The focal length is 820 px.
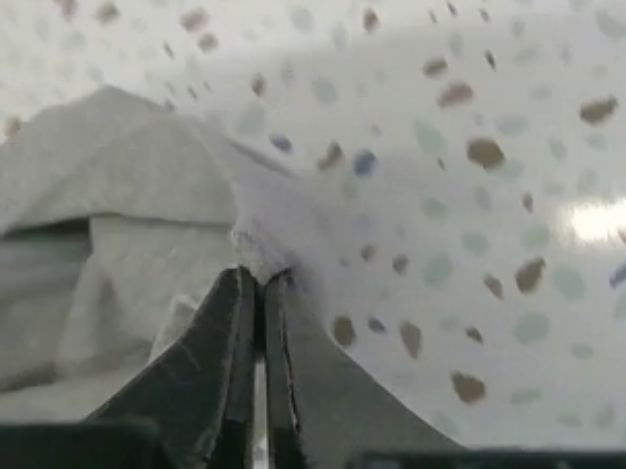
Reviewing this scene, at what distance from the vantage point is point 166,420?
81mm

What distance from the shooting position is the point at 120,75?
1.853 feet

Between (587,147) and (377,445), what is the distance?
16.69 inches

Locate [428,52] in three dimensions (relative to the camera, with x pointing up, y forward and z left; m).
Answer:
(0.105, 0.470, -0.067)

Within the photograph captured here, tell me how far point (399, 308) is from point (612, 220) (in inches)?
4.84

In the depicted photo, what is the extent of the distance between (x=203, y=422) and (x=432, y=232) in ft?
1.28

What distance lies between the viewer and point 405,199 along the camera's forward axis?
470 mm

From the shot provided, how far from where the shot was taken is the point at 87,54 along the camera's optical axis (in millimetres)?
579

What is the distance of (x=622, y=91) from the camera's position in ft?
1.39

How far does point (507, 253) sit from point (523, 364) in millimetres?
59

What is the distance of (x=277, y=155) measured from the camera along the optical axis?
507 millimetres

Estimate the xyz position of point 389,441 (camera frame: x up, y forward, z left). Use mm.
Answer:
(-8, 34, -3)

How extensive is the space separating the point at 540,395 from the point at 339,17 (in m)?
0.25

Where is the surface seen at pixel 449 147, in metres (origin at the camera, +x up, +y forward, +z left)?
(0.049, 0.461, -0.076)

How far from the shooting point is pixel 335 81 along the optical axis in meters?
0.49

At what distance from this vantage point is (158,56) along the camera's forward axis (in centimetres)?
55.3

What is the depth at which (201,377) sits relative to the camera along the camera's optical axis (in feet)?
0.30
